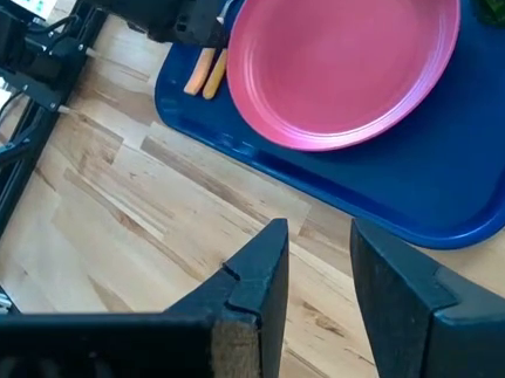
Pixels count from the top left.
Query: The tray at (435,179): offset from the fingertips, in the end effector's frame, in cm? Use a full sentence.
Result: It's 12.5 centimeters right, 7.7 centimeters down and 22.8 centimeters forward in the gripper's frame.
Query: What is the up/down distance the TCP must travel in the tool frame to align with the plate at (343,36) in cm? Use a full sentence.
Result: In the wrist view, the vertical jog that puts the tool tip in line with the plate is 4.5 centimeters up.
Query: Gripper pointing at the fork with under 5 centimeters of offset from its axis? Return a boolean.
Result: False
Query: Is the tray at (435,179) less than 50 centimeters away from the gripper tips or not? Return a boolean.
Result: True
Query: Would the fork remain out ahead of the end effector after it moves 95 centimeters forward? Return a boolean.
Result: False
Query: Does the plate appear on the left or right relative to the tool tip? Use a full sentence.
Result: In this image, the plate sits on the gripper's right.
